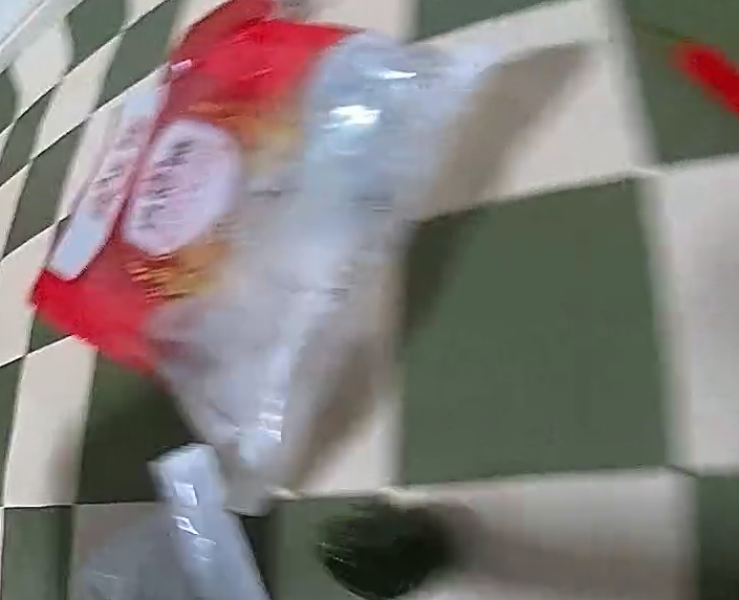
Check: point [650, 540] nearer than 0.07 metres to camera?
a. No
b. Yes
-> a
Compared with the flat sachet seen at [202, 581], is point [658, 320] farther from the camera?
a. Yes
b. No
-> b
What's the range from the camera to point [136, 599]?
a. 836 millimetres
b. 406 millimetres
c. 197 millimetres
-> c
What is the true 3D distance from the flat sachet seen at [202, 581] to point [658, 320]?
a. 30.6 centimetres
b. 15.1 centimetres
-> b
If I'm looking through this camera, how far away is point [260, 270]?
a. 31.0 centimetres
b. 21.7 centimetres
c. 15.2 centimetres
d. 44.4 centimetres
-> b
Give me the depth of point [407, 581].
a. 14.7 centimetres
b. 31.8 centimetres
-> a
